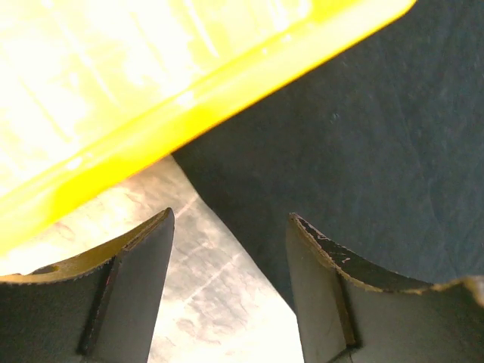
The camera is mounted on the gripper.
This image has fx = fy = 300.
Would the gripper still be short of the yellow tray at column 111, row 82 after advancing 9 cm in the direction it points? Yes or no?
no
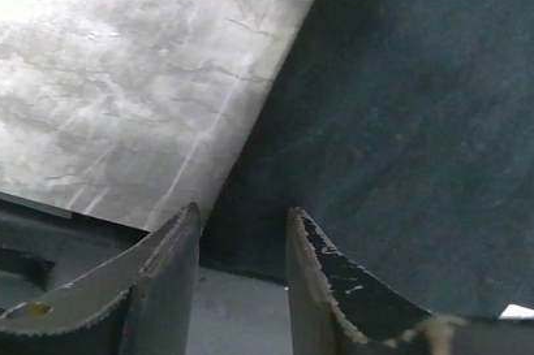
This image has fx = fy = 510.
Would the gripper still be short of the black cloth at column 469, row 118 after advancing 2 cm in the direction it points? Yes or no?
yes
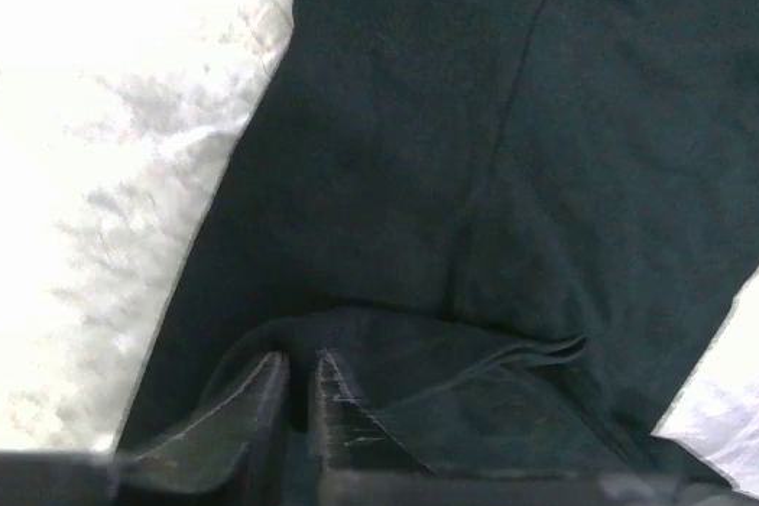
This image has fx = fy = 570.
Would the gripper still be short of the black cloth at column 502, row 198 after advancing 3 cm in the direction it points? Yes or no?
yes
